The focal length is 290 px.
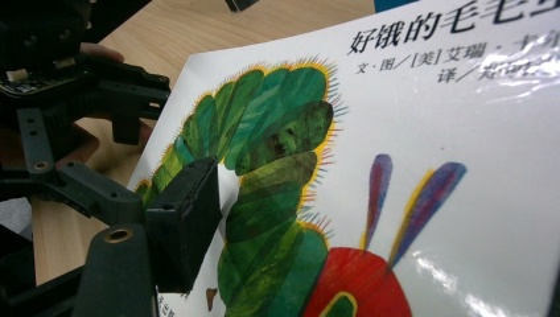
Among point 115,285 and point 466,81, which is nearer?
point 115,285

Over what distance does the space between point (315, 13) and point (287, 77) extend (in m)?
0.168

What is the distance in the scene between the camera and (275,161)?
99 millimetres

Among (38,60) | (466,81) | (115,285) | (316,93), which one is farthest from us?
(38,60)

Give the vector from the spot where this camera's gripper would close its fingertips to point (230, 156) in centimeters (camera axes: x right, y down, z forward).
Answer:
(-2.8, -0.7, 0.1)

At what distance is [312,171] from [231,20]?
0.892ft

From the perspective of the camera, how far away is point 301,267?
80 millimetres

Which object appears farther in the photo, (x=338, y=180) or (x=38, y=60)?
(x=38, y=60)

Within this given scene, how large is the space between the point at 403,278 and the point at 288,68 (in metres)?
0.088

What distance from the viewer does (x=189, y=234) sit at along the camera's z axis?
0.072 m

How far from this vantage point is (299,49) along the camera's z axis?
0.122 metres

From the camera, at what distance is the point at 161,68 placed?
1.018 feet

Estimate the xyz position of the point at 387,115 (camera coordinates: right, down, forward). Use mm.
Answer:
(32, -12, 84)

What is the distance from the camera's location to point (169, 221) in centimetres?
6.7

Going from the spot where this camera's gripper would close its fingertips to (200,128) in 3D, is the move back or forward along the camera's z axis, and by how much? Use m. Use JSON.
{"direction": "forward", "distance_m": 0.031}

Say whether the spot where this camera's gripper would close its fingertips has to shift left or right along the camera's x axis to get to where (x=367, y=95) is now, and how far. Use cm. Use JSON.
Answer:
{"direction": "right", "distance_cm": 1.9}

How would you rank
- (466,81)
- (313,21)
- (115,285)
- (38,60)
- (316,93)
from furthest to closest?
(313,21)
(38,60)
(316,93)
(466,81)
(115,285)

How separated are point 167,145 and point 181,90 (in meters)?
0.042

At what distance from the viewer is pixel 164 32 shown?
36.1 cm

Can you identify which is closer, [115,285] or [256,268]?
[115,285]

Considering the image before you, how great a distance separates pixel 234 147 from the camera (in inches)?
4.52

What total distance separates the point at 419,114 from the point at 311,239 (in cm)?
4.6

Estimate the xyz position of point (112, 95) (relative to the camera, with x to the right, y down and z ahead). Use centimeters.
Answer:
(-10.8, -4.0, 18.5)

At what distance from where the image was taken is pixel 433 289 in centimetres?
6.1

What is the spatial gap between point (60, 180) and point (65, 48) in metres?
0.096

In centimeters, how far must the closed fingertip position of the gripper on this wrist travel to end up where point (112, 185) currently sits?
8.6

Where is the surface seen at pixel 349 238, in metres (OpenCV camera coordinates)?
(0.019, 0.021, 0.076)
